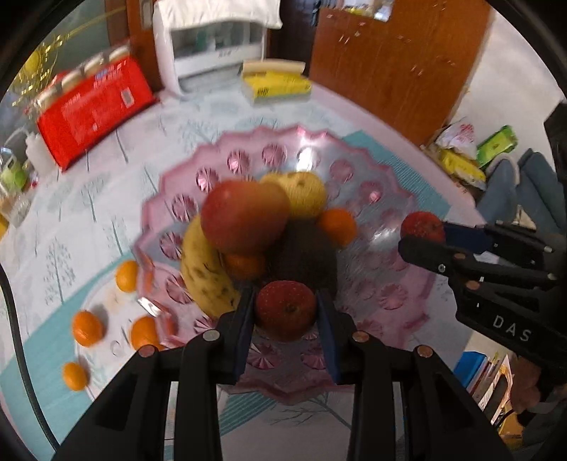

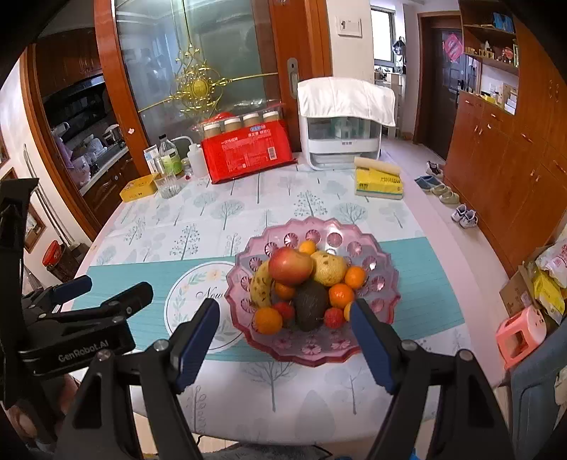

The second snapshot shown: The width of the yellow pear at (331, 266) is 53 millimetres.
